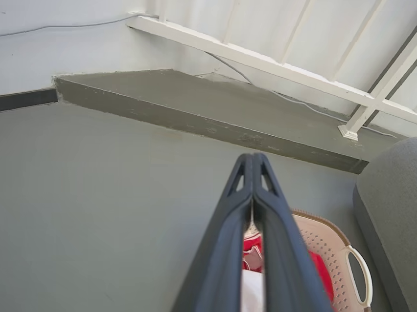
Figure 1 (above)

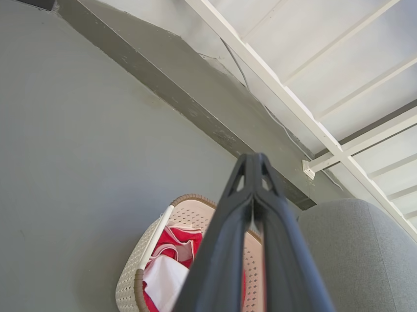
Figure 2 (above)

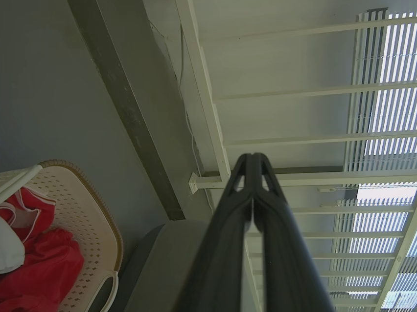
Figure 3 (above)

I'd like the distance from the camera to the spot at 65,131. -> 588 millimeters
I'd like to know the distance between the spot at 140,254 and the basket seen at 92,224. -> 249 millimeters
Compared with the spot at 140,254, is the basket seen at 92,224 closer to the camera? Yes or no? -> yes
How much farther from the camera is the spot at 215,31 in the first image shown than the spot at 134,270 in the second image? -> 405 millimeters
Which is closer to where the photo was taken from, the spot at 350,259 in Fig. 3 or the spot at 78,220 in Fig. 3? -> the spot at 78,220 in Fig. 3
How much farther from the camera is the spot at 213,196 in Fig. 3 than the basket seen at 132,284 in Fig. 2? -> 1010 millimeters
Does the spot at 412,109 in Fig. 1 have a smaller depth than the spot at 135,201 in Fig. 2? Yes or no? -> no
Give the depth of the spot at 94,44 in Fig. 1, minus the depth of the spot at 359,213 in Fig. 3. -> -416 millimeters
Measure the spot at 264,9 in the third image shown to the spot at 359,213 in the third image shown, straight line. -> 1015 millimeters
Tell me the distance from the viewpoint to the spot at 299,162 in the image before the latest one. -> 1003 millimeters
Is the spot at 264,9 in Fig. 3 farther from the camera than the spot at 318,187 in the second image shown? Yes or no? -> no
